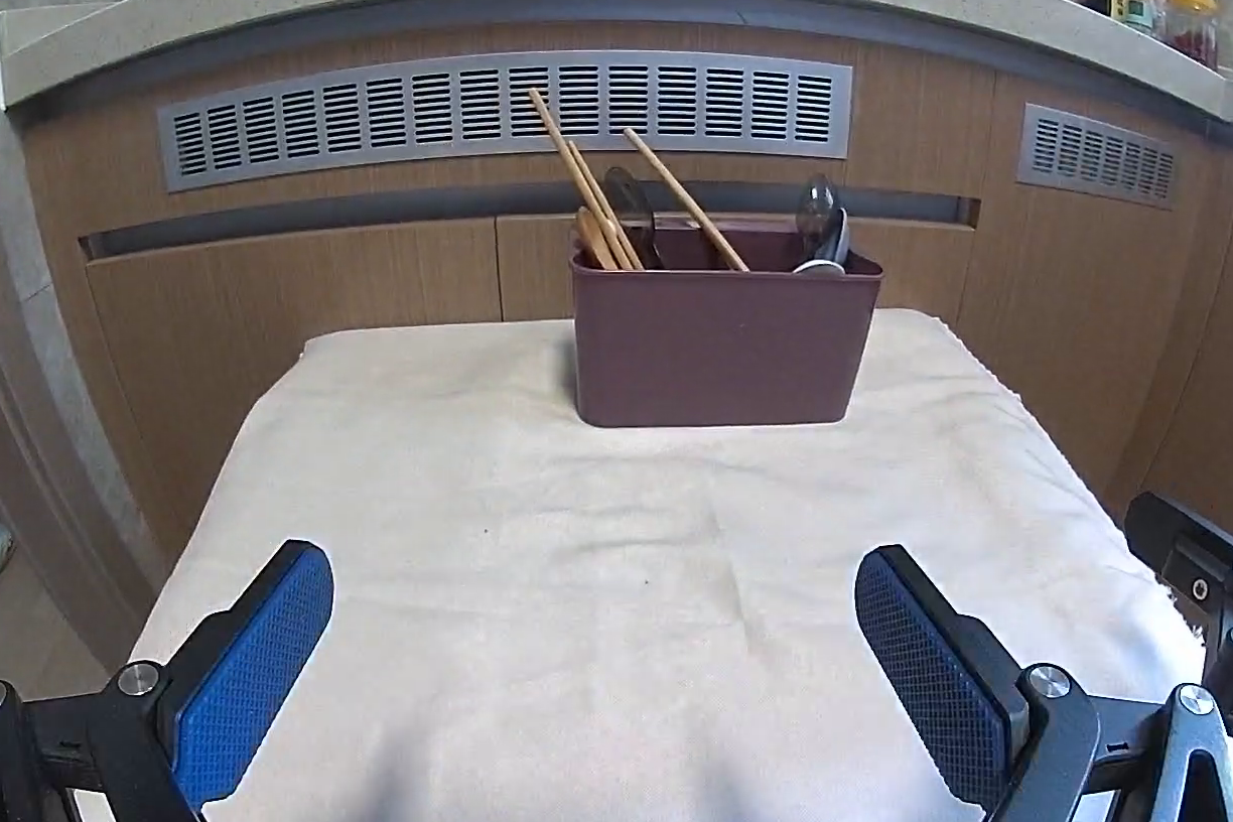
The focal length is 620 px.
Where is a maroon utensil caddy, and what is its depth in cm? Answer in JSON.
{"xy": [692, 341], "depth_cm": 35.1}
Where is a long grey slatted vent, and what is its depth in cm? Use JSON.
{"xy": [468, 106], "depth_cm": 43.7}
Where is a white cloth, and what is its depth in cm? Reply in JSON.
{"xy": [591, 705], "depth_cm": 21.9}
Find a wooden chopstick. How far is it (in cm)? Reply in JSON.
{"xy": [580, 173], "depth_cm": 36.6}
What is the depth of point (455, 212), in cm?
48.9
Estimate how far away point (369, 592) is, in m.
0.267
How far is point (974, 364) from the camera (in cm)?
42.7
